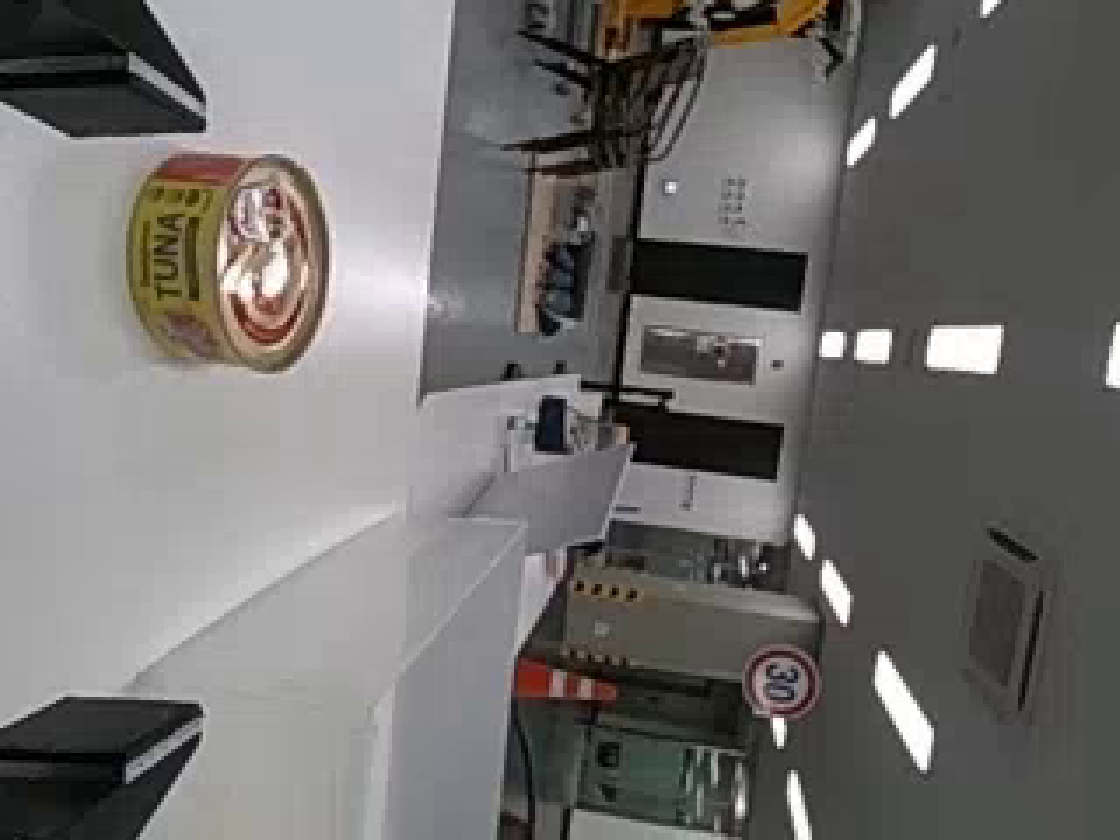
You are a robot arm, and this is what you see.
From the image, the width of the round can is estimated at 7.4 centimeters.
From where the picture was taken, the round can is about 24.6 centimeters away.
